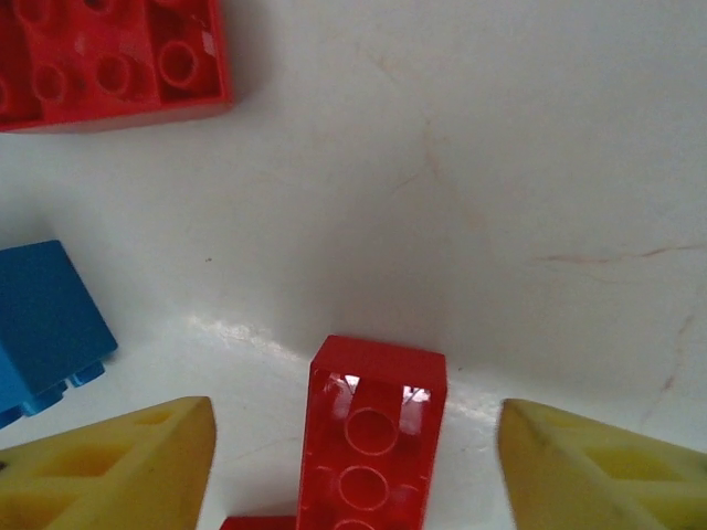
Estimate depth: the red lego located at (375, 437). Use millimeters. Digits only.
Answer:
102
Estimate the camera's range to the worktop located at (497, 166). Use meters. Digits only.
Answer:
0.105
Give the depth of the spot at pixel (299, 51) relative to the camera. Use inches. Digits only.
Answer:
4.2
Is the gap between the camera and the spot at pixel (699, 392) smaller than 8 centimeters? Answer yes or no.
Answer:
No
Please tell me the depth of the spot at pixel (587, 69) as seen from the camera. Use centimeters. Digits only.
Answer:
9.7
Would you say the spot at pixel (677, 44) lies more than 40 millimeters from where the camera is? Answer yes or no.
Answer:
Yes
